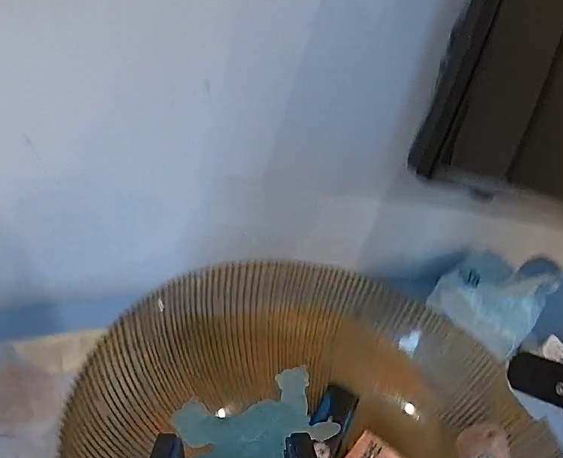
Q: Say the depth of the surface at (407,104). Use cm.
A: 33.1 centimetres from the camera.
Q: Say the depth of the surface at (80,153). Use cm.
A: 24.2 centimetres from the camera.
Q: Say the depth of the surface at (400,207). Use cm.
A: 39.6 centimetres from the camera.
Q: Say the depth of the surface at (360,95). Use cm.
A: 31.0 centimetres from the camera.
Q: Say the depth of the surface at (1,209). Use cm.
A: 23.3 centimetres from the camera.
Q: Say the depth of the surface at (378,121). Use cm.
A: 33.0 centimetres from the camera.
